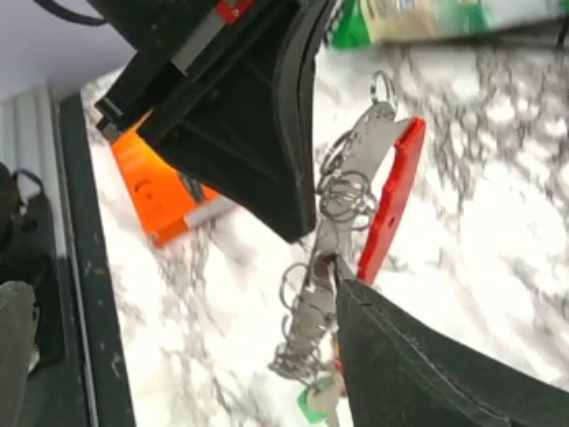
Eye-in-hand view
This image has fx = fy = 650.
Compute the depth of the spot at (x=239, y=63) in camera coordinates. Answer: 23.3 cm.
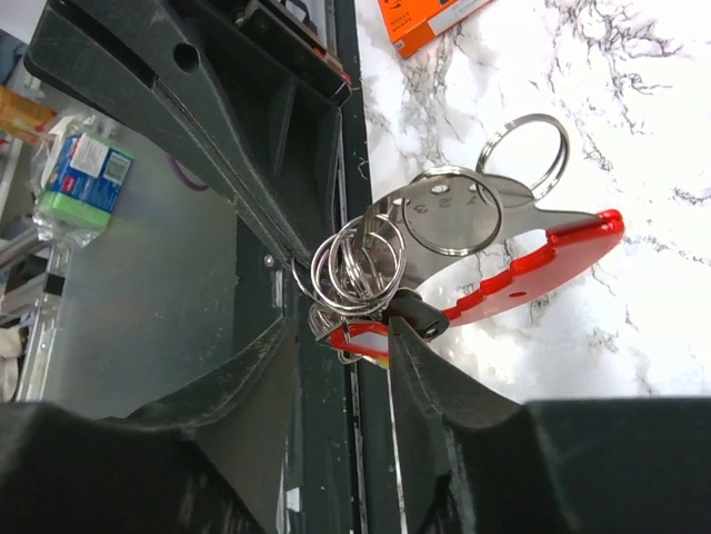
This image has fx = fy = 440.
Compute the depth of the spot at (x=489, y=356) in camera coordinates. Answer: 27.9 cm.
